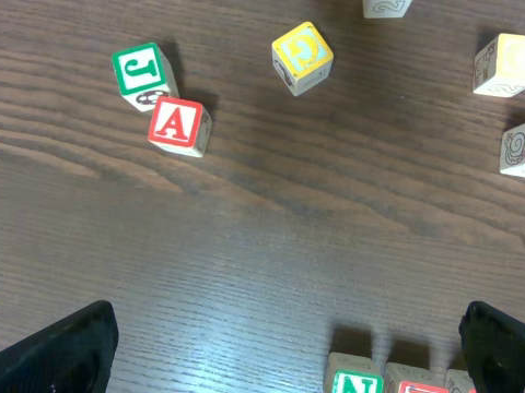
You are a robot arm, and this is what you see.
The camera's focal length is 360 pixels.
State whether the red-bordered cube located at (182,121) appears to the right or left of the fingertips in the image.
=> left
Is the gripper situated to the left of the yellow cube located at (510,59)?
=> yep
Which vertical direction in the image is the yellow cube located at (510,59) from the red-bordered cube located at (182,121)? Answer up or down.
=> up
